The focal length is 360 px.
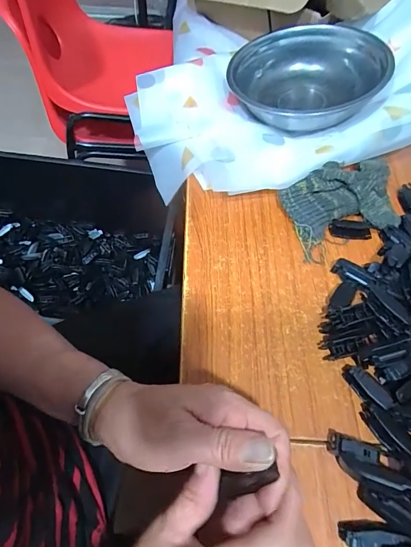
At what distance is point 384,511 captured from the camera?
29.3 cm

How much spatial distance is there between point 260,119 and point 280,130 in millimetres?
32

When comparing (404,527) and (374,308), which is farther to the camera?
(374,308)

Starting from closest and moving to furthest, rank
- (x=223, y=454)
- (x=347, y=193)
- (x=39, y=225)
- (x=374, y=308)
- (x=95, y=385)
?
1. (x=223, y=454)
2. (x=95, y=385)
3. (x=374, y=308)
4. (x=347, y=193)
5. (x=39, y=225)

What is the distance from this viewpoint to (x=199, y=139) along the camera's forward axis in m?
0.455

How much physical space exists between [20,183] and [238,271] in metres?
0.727

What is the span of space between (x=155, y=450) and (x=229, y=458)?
4.5 cm

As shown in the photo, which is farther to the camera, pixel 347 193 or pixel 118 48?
pixel 118 48

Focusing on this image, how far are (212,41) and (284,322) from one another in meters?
0.498

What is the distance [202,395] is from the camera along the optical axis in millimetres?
241

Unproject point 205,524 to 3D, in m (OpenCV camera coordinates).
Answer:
(-0.001, 0.159, 0.237)

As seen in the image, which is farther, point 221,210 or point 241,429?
point 221,210

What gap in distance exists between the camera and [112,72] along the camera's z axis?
1102 millimetres

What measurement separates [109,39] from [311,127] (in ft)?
2.491

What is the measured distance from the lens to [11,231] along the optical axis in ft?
3.114

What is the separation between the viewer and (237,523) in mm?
226

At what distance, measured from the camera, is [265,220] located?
17.10 inches

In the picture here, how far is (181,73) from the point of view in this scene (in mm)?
549

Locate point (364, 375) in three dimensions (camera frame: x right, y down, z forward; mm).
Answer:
(143, 91, 343)

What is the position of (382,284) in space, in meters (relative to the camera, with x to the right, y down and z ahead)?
(0.182, 0.010, 0.390)

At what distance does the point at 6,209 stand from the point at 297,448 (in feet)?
3.125

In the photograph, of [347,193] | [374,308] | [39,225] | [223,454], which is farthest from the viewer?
[39,225]

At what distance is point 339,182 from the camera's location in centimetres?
42.9
